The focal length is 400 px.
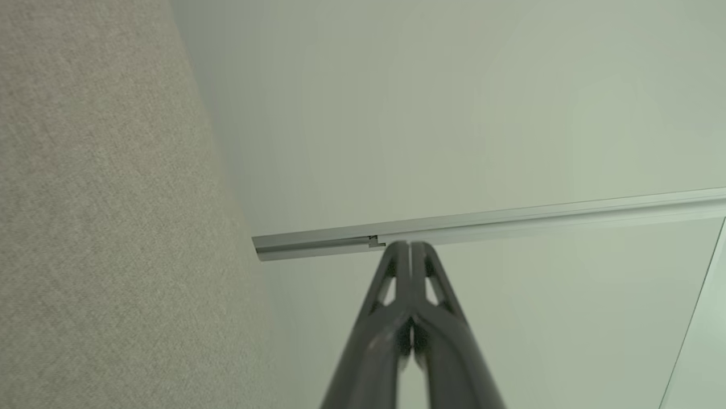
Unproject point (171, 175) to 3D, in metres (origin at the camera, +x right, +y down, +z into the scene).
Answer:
(-0.132, -0.020, 0.294)

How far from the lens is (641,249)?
61.7cm

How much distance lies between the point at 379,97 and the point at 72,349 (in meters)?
0.45

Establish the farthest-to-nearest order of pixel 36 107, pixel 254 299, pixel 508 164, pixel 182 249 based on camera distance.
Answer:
pixel 508 164 → pixel 254 299 → pixel 182 249 → pixel 36 107

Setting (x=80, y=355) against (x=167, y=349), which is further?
(x=167, y=349)

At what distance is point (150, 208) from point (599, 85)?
52.9cm

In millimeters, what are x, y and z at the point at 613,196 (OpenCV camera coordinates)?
(386, -12, 573)

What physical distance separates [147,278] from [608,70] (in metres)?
0.55

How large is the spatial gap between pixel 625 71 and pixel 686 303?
1.579 feet

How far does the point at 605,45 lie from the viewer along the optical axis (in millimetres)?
474

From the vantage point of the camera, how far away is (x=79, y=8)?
0.22m

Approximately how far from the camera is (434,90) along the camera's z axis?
543mm

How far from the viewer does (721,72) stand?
18.63 inches

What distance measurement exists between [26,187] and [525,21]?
50.3 cm

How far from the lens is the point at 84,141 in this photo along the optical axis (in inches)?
8.53

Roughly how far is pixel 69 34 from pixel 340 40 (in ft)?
1.19

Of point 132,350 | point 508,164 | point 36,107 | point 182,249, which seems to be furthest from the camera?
point 508,164

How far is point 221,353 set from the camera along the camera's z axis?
0.34 m

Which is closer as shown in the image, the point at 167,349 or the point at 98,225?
the point at 98,225

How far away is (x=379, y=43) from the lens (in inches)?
20.66

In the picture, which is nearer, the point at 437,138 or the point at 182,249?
the point at 182,249

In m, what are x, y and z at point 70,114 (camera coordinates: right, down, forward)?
(-0.142, -0.044, 0.208)

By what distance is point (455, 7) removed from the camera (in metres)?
0.48
